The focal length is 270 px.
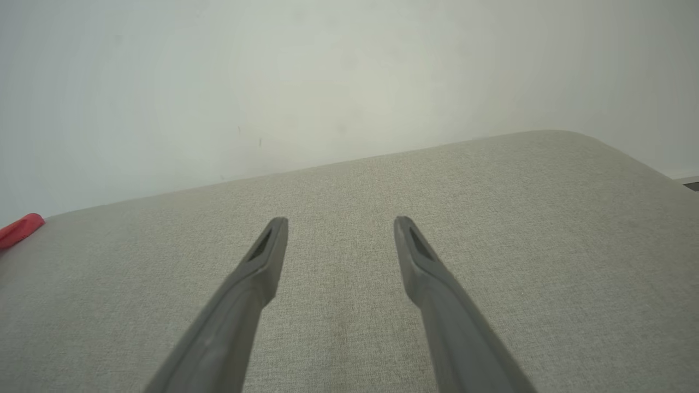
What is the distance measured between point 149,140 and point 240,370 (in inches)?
25.79

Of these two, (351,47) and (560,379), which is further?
(351,47)

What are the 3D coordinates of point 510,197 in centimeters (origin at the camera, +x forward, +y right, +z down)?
(27.9, 17.0, 0.3)

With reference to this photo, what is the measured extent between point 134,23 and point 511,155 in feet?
2.120

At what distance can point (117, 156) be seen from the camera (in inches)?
22.75

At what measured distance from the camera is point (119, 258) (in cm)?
29.2

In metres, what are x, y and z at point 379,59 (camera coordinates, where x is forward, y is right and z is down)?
(0.492, 0.057, -0.249)

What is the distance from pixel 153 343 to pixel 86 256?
20.0 centimetres

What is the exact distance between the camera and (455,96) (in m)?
0.531

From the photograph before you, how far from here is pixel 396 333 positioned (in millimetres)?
184

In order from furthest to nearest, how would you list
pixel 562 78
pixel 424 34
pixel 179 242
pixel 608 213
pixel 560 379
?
pixel 562 78 > pixel 424 34 > pixel 179 242 > pixel 608 213 > pixel 560 379

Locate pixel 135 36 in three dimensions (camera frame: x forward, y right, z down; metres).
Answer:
(0.456, -0.376, -0.281)

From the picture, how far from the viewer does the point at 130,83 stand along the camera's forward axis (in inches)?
19.61

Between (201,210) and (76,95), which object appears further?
(76,95)

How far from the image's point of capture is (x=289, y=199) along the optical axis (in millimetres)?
338

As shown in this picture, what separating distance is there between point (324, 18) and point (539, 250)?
46.6cm

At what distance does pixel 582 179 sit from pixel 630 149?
1.705 ft

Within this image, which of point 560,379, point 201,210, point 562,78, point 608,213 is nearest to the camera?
point 560,379

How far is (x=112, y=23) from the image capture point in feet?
1.454

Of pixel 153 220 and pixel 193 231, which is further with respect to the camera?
pixel 153 220

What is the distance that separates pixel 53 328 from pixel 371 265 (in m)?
0.292

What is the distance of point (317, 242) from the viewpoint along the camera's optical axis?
0.860ft

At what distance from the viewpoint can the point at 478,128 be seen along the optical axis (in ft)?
1.864
